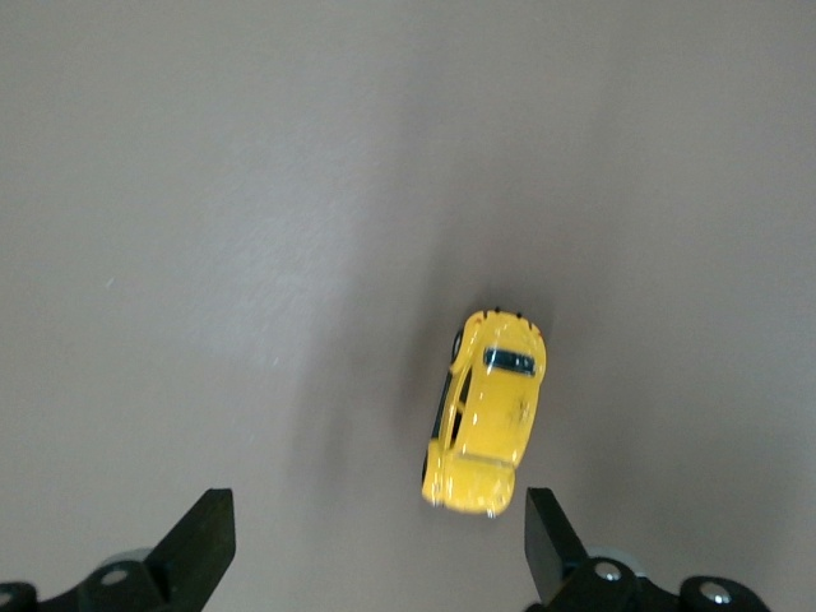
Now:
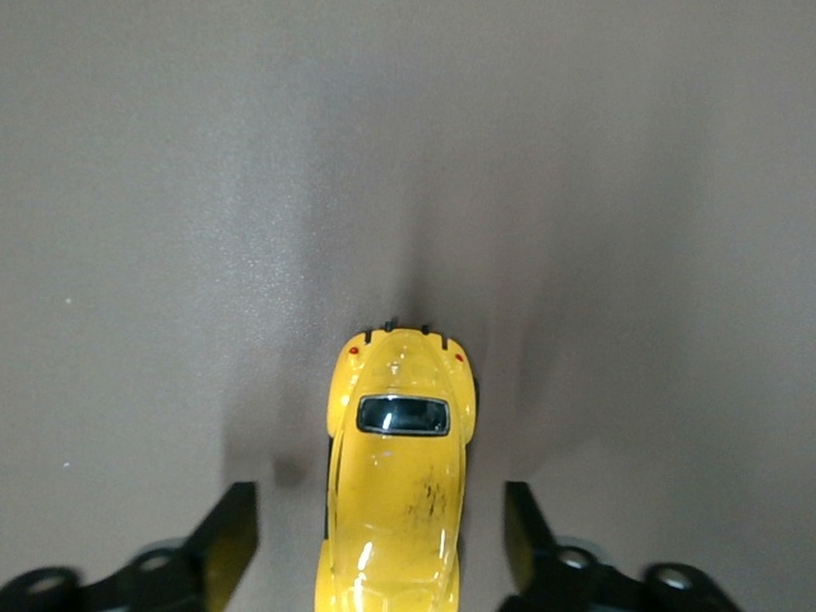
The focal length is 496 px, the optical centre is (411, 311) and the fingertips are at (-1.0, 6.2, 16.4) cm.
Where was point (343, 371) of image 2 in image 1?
[471, 331]
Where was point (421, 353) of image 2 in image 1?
[518, 328]
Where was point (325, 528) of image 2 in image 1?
[438, 417]
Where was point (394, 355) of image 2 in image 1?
[502, 326]
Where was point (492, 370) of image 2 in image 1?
[557, 344]
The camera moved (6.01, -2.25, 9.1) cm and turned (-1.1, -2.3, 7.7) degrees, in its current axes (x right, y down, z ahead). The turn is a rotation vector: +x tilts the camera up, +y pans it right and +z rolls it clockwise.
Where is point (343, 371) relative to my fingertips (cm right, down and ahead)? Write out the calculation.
Match in image 1: (471, 331)
Lens distortion: small
Without the rotation = (471, 331) rotated by (1.1, 2.3, -7.7) degrees = (493, 312)
Shift in x = 493 − 343 = 150 px
Pixels from centre = 493 − 411 = 82 px
Depth = (focal length × move right − pixels from centre × move ahead) ÷ shift = (496 × 6.01 − 82 × 9.1) ÷ 150 = (2980.96 − 746.2) ÷ 150 = 2234.76 ÷ 150 = 14.9 cm
Right of the camera = (x − centre x) × depth ÷ focal length = (343 − 411) × 14.9 ÷ 496 = -2.0 cm
Down from the camera = (y − centre y) × depth ÷ focal length = (371 − 311) × 14.9 ÷ 496 = 1.8 cm
Offset = (right, down, depth) − fingertips = (-2.0, 1.8, 14.9) − (-1.0, 6.2, 16.4) = (-1.0, -4.4, -1.5) cm
If I closed now, would that point be between the fingertips? no
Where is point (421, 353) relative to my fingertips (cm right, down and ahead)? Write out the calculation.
Match in image 1: (518, 328)
Lens distortion: small
Without the rotation = (518, 328) rotated by (1.1, 2.3, -7.7) degrees = (540, 303)
Shift in x = 540 − 421 = 119 px
Pixels from centre = 540 − 411 = 129 px
Depth = (focal length × move right − pixels from centre × move ahead) ÷ shift = (496 × 6.01 − 129 × 9.1) ÷ 119 = (2980.96 − 1173.9) ÷ 119 = 1807.06 ÷ 119 = 15.2 cm
Right of the camera = (x − centre x) × depth ÷ focal length = (421 − 411) × 15.2 ÷ 496 = 0.3 cm
Down from the camera = (y − centre y) × depth ÷ focal length = (353 − 311) × 15.2 ÷ 496 = 1.3 cm
Offset = (right, down, depth) − fingertips = (0.3, 1.3, 15.2) − (-1.0, 6.2, 16.4) = (1.3, -4.9, -1.2) cm
If I closed now, would that point be between the fingertips? no
